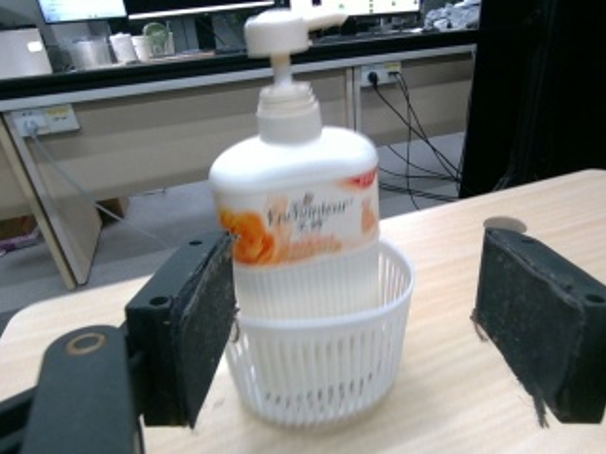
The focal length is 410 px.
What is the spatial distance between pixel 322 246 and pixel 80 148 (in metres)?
1.45

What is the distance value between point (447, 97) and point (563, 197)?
129.2cm

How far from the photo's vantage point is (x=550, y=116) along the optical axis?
1.28m

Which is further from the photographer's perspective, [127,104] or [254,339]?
[127,104]

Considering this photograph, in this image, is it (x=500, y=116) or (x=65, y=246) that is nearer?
(x=500, y=116)

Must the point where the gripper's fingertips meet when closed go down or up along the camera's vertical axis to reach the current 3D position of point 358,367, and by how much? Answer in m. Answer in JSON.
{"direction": "down", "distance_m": 0.081}

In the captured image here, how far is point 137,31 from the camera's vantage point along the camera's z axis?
5.666 ft

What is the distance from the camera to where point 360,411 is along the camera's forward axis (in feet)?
0.93

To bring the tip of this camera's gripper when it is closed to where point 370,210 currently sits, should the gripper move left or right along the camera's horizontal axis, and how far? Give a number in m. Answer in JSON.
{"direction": "right", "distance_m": 0.024}

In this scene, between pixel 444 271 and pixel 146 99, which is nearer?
pixel 444 271

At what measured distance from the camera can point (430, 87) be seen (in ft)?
5.42

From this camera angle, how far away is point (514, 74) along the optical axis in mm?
1272

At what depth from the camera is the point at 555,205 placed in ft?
1.68

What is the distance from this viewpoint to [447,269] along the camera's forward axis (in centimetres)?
42.3

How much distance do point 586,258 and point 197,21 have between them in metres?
1.74

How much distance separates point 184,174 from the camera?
1.57 m

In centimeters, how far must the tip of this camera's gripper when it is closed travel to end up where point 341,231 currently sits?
12.3

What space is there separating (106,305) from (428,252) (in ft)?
1.14

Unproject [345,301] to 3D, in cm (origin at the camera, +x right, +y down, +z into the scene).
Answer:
(2.7, 4.7, 25.8)

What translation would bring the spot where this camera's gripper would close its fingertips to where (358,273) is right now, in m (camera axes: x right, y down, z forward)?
(0.019, 0.021, 0.140)

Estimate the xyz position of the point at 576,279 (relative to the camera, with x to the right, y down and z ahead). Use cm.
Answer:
(5.0, 1.0, 7.2)

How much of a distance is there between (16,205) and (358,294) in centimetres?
157.7

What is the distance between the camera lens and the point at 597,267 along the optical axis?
0.40m

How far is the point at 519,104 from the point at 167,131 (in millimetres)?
1207

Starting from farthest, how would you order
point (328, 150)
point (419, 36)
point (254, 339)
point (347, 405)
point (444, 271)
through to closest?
point (419, 36), point (444, 271), point (347, 405), point (254, 339), point (328, 150)

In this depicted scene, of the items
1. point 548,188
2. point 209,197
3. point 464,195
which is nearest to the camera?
point 548,188

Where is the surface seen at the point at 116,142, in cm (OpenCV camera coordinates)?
(-64.2, -29.1, 145.3)
